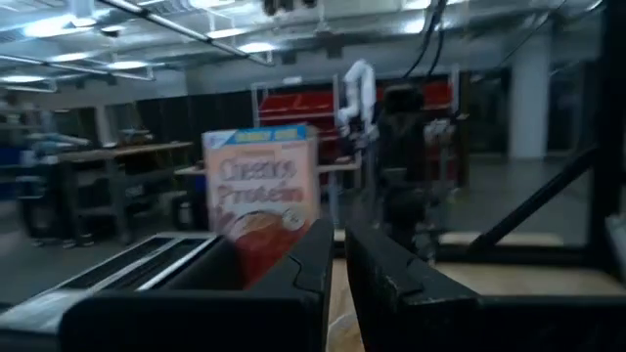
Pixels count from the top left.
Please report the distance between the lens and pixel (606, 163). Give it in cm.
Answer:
57.7 cm.
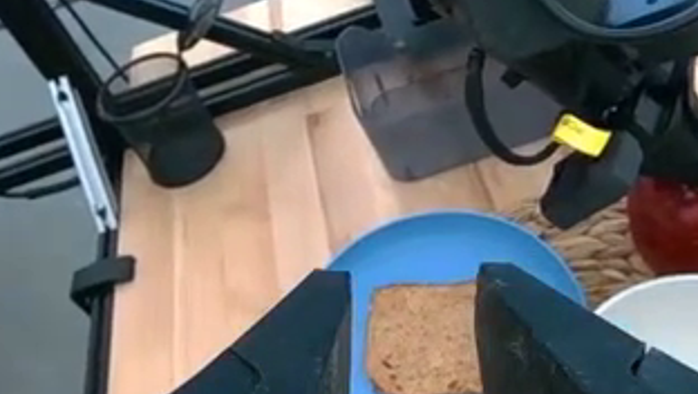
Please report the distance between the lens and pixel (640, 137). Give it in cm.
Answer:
37.0 cm.
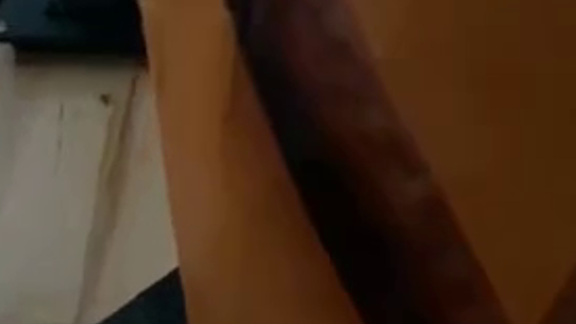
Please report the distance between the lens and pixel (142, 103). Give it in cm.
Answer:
42.1 cm.
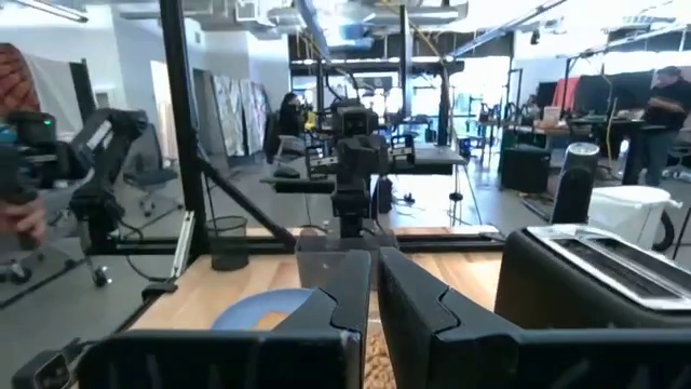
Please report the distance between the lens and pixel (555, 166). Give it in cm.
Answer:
486.0 cm.
